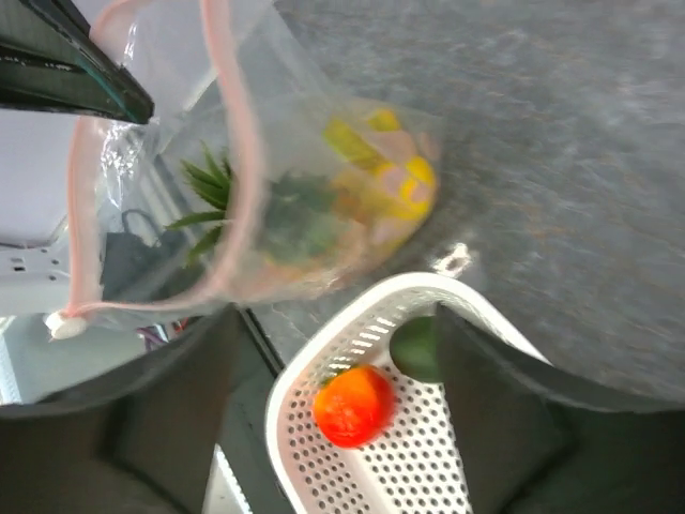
Please work out how wide the food located at (355, 404) is. Tell me briefly.
Answer: Maybe 7.4 cm.
The food located at (355, 404) — depth? Answer in a sentence.
Answer: Its depth is about 36.1 cm.
How far is the basket from me, looking through this camera? Answer in a sentence.
Answer: Its depth is about 40.0 cm.
